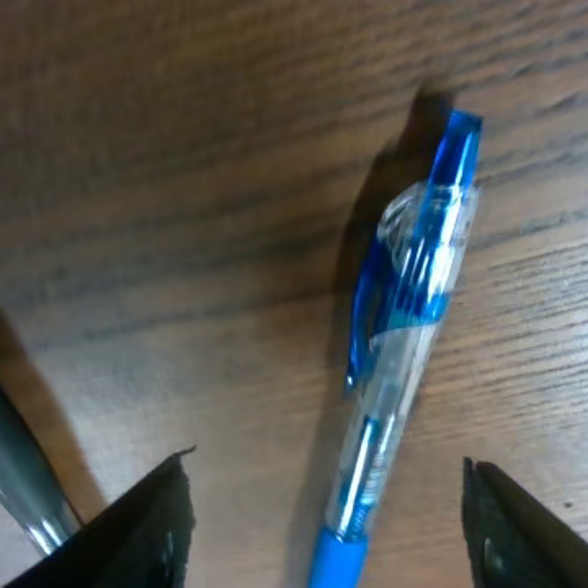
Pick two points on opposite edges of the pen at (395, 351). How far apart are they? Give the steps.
Physical size ≈ 1.4 cm
Edge pixels: (351, 338), (426, 361)
Size in pixels = √((426 − 351)² + (361 − 338)²) = 78 px
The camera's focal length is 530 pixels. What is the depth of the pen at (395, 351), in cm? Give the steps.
Distance = focal length × physical size ÷ size in pixels = 530 × 1.4 ÷ 78 = 9.5 cm
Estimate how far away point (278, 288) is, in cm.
10.1
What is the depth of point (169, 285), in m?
0.103
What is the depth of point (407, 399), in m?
0.101
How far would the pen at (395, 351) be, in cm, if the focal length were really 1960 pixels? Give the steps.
Distance = focal length × physical size ÷ size in pixels = 1960 × 1.4 ÷ 78 = 35.2 cm
